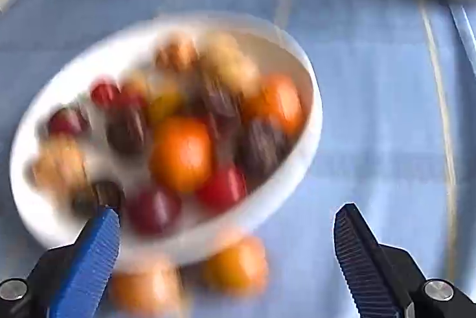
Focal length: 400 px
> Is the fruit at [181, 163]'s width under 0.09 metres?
yes
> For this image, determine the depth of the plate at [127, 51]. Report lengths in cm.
Maybe 39.4 centimetres.
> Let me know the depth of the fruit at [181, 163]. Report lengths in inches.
It's about 9.8 inches away.
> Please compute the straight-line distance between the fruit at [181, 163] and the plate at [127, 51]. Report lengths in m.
It's about 0.186 metres.
